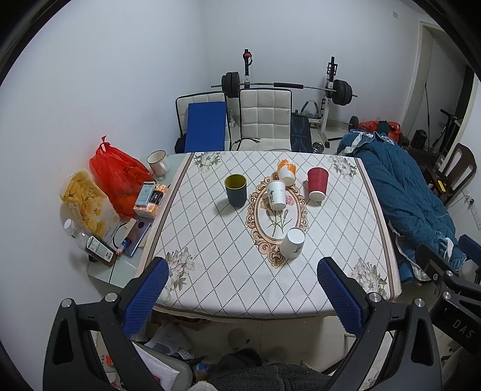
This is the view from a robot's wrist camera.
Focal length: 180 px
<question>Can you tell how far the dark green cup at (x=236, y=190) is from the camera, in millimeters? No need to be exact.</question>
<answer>592</answer>
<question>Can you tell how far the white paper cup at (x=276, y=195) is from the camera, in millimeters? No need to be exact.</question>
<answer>625</answer>
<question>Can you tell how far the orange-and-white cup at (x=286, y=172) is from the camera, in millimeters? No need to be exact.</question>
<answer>678</answer>
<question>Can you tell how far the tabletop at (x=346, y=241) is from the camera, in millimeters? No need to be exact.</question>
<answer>558</answer>
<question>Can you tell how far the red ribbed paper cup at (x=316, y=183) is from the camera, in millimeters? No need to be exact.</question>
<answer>640</answer>
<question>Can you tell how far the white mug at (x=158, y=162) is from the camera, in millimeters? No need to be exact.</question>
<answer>748</answer>
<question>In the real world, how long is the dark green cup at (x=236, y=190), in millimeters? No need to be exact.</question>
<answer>123</answer>
